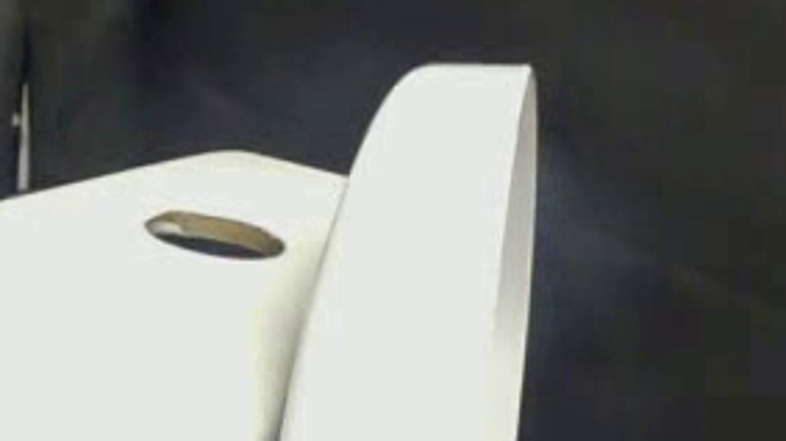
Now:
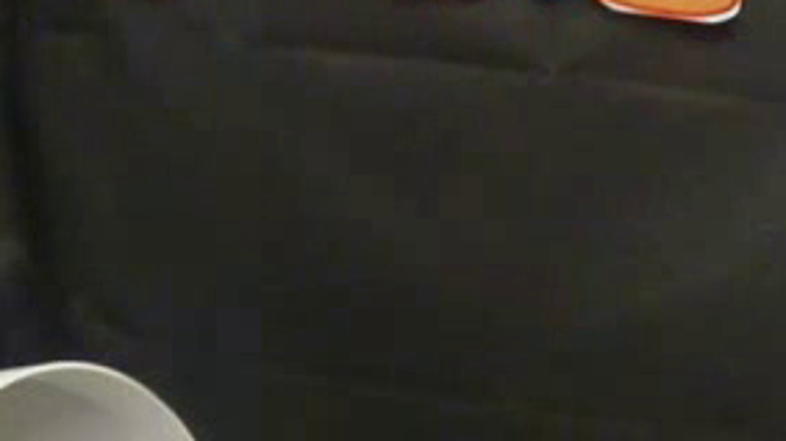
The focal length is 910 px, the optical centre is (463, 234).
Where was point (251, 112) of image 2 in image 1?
out of view
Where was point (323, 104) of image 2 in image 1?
out of view
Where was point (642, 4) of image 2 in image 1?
out of view
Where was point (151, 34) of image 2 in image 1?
out of view
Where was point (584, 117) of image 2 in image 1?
out of view
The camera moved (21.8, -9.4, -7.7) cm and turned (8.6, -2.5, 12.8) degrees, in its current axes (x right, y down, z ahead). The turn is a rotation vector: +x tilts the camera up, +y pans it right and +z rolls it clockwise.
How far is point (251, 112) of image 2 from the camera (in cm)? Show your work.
In image 1: out of view, so can't triangulate
Depth by eye ~ 101.8 cm
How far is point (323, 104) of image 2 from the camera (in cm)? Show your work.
In image 1: out of view, so can't triangulate
Depth by eye ~ 100.2 cm
